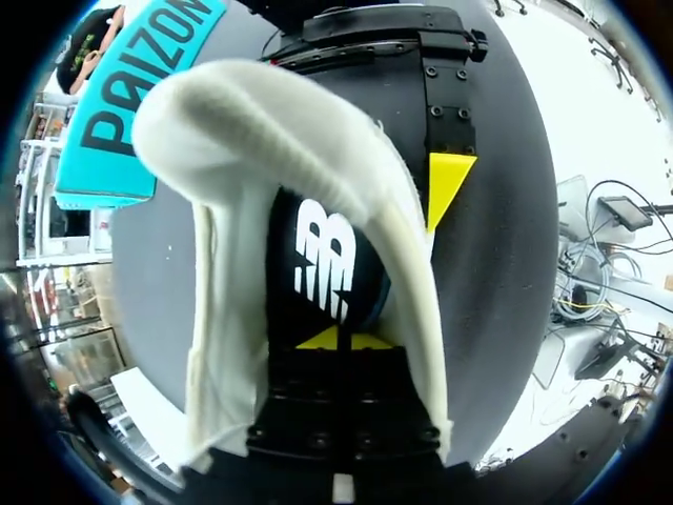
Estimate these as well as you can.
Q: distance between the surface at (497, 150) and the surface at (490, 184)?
approx 25 millimeters
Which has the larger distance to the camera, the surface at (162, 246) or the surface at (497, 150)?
The surface at (162, 246) sits farther back.
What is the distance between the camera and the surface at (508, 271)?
That's 108 millimeters.
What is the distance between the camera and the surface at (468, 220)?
Around 114 millimeters.
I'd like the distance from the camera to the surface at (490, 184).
Roughly 109 millimeters from the viewpoint.
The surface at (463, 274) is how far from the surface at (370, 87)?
roughly 138 millimeters
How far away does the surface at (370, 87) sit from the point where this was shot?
125 millimeters or so.
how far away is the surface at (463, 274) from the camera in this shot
Looks like 117 millimeters.
